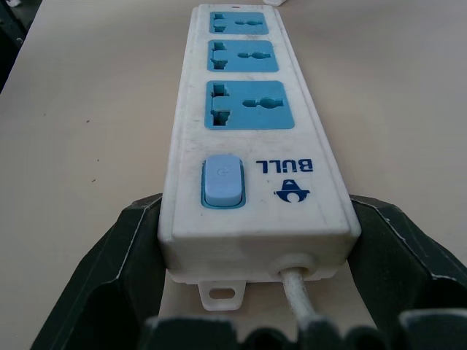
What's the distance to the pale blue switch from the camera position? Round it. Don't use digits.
Eight centimetres

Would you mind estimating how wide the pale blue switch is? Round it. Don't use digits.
One centimetre

